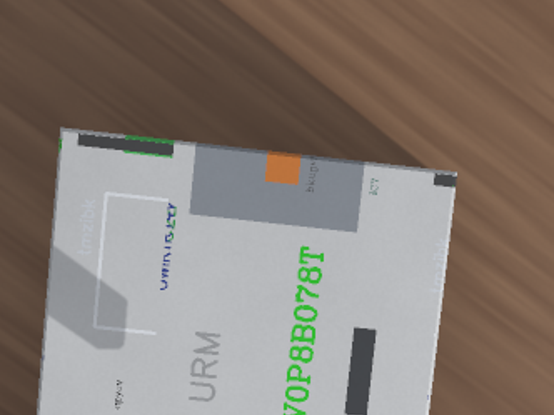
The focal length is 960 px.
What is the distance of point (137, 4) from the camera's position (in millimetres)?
247

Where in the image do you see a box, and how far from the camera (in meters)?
(234, 407), 0.208 meters

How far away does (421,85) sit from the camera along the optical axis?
0.243 meters

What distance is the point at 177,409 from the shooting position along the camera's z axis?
0.209m

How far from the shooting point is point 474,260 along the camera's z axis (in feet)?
0.798

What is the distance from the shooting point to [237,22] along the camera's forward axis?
9.68 inches
